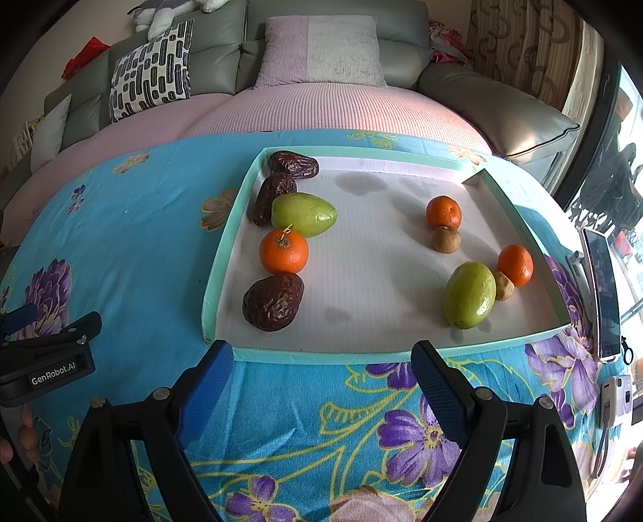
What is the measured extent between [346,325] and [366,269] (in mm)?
51

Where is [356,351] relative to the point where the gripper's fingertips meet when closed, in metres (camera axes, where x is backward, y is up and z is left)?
(-0.026, -0.013, -0.022)

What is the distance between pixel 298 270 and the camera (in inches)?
7.00

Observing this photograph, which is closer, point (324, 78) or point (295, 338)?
point (295, 338)

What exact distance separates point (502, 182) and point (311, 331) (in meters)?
0.379

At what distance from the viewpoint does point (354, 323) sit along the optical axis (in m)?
0.167

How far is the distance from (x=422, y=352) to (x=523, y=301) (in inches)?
6.71

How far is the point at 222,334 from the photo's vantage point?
157 millimetres

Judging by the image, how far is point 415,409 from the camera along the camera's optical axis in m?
0.131

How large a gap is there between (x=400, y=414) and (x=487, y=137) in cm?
63.8

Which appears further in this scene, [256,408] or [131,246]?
[131,246]

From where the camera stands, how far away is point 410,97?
51.7 centimetres

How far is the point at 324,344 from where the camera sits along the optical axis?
158 millimetres

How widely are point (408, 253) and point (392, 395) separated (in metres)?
0.119

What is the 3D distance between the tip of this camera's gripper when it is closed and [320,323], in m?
0.038

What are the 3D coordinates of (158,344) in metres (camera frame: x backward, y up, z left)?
(-0.151, -0.051, 0.121)

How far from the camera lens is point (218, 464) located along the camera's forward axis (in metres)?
0.107

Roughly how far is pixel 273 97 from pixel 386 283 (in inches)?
22.08

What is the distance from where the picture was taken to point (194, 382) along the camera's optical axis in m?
0.072

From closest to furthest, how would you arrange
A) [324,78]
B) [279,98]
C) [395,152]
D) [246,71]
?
[395,152] < [279,98] < [324,78] < [246,71]

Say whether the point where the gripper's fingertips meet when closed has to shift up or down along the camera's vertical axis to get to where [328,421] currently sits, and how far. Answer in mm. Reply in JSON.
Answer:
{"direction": "down", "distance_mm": 50}

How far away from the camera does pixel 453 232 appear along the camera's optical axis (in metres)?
0.189

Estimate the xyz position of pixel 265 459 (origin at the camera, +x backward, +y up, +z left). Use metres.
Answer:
(-0.113, -0.108, 0.032)

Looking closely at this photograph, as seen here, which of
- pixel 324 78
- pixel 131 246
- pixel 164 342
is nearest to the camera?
pixel 164 342

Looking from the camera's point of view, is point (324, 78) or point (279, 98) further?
point (324, 78)

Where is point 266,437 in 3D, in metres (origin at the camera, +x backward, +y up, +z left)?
(-0.121, -0.096, 0.032)

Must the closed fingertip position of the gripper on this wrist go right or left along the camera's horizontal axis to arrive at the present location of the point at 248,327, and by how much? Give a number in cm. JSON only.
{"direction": "left", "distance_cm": 5.1}
